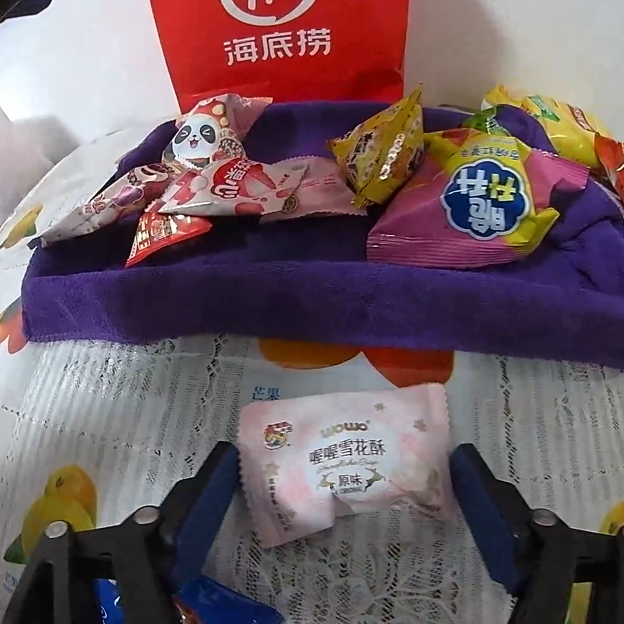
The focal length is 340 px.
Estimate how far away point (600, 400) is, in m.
0.127
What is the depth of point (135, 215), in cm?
15.8
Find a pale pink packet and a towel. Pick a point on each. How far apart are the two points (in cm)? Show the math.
Pale pink packet: pixel (345, 464), depth ≈ 10.0 cm
Towel: pixel (339, 309), depth ≈ 12.4 cm
Difference in the image plane ≈ 5.0 cm
Depth difference = 12.4 − 10.0 = 2.4 cm
Total distance = √(difference in the image plane² + depth difference²) = √(5.0² + 2.4²) = 5.5 cm
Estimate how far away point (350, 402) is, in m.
0.117
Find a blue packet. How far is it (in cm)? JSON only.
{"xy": [223, 618], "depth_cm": 7.9}
